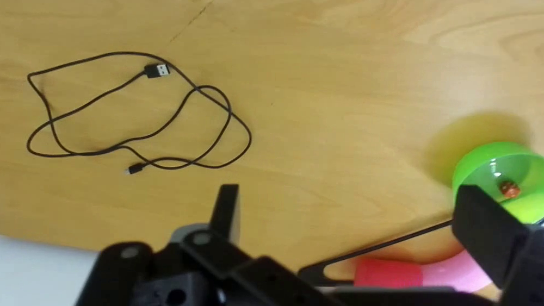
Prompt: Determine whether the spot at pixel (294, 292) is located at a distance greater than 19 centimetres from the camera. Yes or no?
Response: no

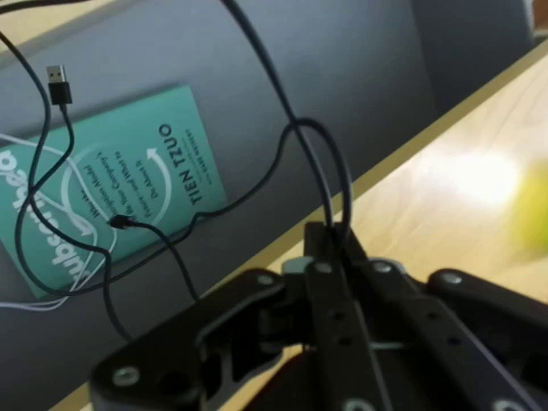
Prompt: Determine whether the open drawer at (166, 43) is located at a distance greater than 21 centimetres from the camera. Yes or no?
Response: yes

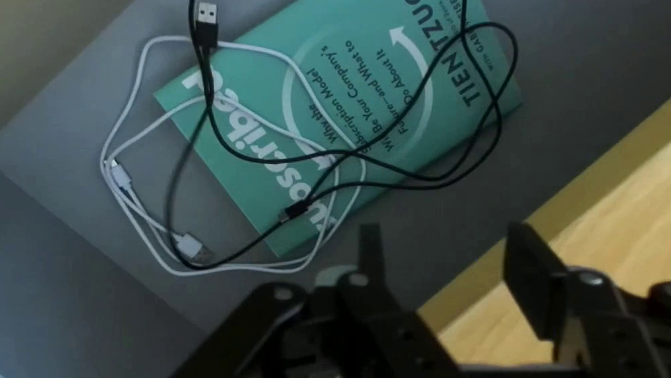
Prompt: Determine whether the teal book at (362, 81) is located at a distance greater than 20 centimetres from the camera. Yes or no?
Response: yes

